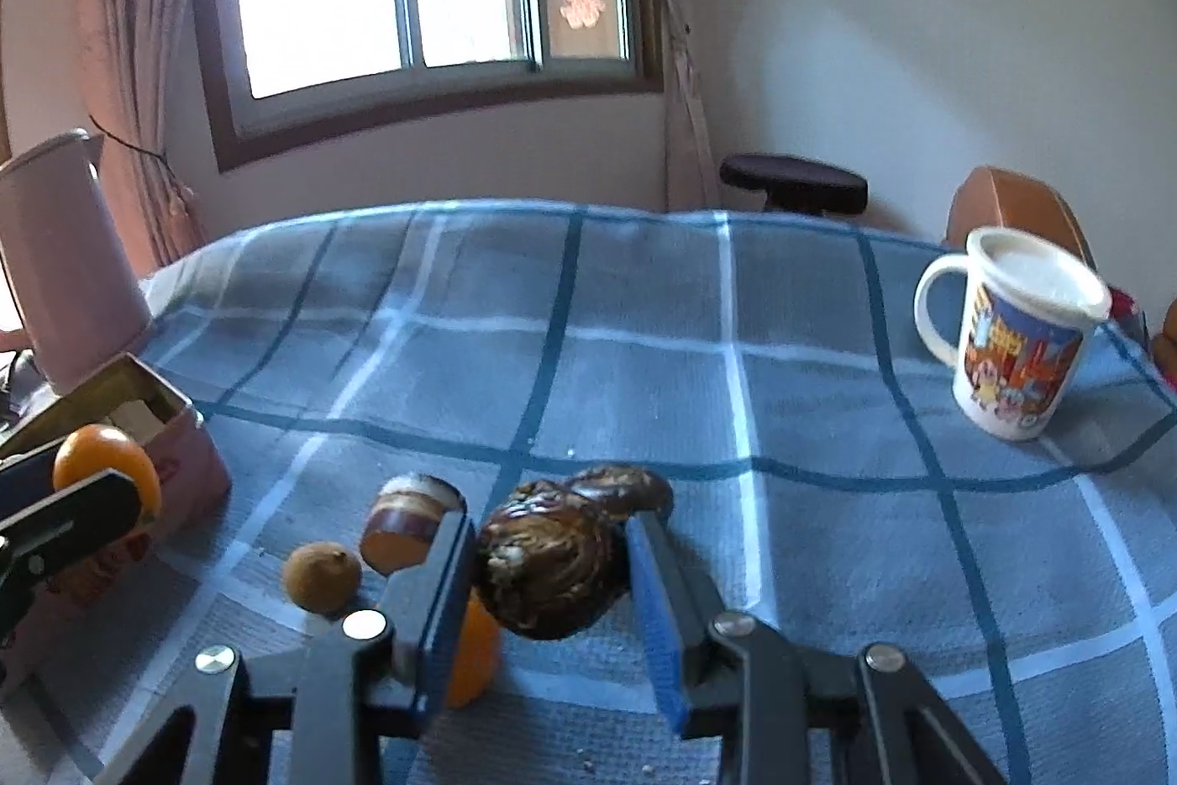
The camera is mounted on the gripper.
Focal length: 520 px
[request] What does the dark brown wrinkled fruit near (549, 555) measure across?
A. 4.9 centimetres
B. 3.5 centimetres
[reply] B
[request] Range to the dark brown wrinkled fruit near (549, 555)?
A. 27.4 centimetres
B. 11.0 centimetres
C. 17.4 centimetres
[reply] B
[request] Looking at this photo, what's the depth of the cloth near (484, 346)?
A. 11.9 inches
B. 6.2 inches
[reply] A
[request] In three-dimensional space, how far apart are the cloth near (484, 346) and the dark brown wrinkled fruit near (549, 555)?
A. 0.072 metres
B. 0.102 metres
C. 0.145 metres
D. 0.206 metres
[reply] D
